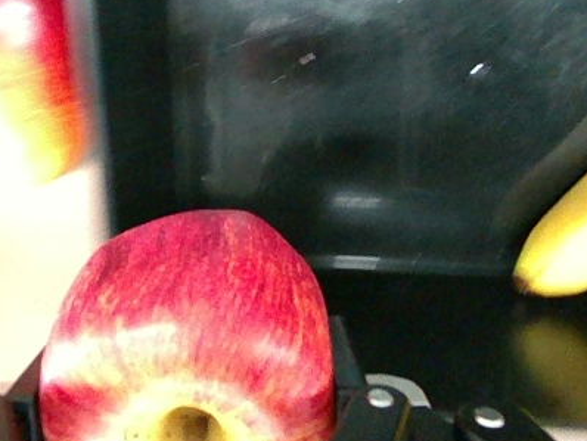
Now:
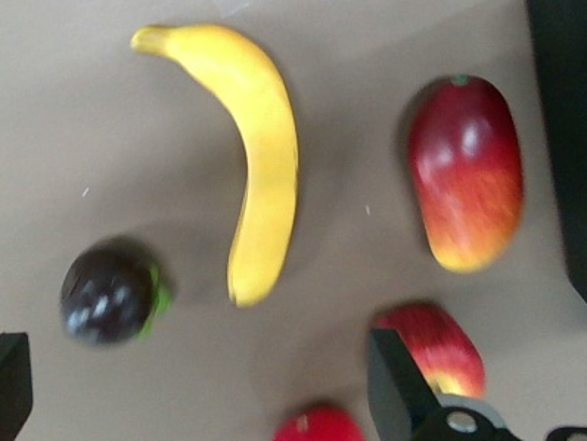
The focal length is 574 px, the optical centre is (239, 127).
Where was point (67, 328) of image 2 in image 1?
out of view
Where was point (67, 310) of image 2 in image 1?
out of view
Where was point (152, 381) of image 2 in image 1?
out of view
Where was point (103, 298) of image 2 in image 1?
out of view
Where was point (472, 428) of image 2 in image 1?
on the gripper
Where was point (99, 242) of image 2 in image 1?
out of view
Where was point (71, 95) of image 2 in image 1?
out of view
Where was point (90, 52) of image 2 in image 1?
out of view
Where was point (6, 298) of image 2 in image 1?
out of view
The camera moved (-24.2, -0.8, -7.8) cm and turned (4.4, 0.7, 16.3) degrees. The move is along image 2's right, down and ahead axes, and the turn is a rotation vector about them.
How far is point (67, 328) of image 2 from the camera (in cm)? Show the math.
In image 1: out of view, so can't triangulate
Depth ≈ 34.9 cm
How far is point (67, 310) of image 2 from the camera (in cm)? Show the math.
In image 1: out of view, so can't triangulate
Depth ≈ 34.8 cm
